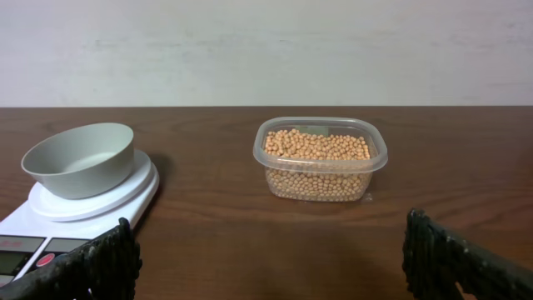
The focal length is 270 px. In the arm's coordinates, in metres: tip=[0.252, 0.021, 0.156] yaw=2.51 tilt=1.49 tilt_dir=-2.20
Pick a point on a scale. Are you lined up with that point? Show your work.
Scale: pixel (54, 223)
Spot straight below the gripper: below the image
Gap right in the image ~ -0.243 m
Gap up in the image ~ 0.157 m
Image right, in the arm's axes = (cos(yaw), sin(yaw)) = (cos(2.51), sin(2.51)) = (-0.807, 0.590)
Image up, in the arm's axes = (-sin(yaw), cos(yaw)) = (-0.590, -0.807)
Move = gap right * image right + gap up * image up = -0.243 * (-0.807, 0.590) + 0.157 * (-0.590, -0.807) = (0.103, -0.270) m
New position = tip + move = (0.252, 0.021) + (0.103, -0.270) = (0.355, -0.249) m
Length of the move = sqrt(0.103**2 + (-0.270)**2) = 0.289 m
Lined up (within 0.02 m)? 0.289 >= 0.02, so no
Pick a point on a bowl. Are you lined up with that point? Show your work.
Bowl: pixel (93, 170)
Spot straight below the gripper: below the image
Gap right in the image ~ -0.188 m
Gap up in the image ~ 0.175 m
Image right, in the arm's axes = (cos(yaw), sin(yaw)) = (cos(2.51), sin(2.51)) = (-0.807, 0.590)
Image up, in the arm's axes = (-sin(yaw), cos(yaw)) = (-0.590, -0.807)
Move = gap right * image right + gap up * image up = -0.188 * (-0.807, 0.590) + 0.175 * (-0.590, -0.807) = (0.048, -0.252) m
New position = tip + move = (0.252, 0.021) + (0.048, -0.252) = (0.300, -0.231) m
Length of the move = sqrt(0.048**2 + (-0.252)**2) = 0.257 m
Lined up (within 0.02 m)? 0.257 >= 0.02, so no
